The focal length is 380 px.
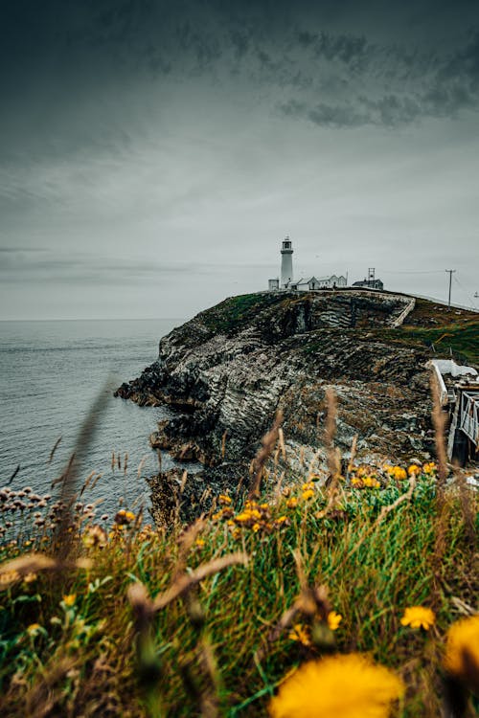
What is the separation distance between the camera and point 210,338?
59312 mm

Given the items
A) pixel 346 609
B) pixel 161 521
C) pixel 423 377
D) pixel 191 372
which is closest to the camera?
pixel 346 609

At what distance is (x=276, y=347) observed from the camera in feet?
142

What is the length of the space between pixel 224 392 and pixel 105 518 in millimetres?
37172

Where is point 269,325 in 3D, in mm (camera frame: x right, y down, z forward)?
(4297, -4843, 53438)

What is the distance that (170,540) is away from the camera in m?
3.04

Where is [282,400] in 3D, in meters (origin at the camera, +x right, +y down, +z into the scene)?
(3.66, 3.57, 32.19)

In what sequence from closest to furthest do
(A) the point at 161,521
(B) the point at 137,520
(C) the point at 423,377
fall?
1. (B) the point at 137,520
2. (A) the point at 161,521
3. (C) the point at 423,377

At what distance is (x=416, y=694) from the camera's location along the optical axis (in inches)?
60.9

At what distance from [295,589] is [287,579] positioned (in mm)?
200

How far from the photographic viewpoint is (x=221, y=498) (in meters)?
3.83

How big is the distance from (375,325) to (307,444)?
3038cm

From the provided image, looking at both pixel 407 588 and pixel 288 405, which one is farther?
pixel 288 405

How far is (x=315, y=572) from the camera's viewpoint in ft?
8.28

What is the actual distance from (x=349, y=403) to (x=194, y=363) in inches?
1155

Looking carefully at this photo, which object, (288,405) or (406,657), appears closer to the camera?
(406,657)

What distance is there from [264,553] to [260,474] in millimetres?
644

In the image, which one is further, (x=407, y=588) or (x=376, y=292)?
(x=376, y=292)

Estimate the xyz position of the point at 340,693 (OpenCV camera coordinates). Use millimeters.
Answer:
(316, 1046, 1172)

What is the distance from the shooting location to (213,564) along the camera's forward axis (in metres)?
1.37

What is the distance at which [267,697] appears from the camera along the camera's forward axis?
1790 mm

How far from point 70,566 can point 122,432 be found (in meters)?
37.3

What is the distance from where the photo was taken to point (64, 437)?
109ft
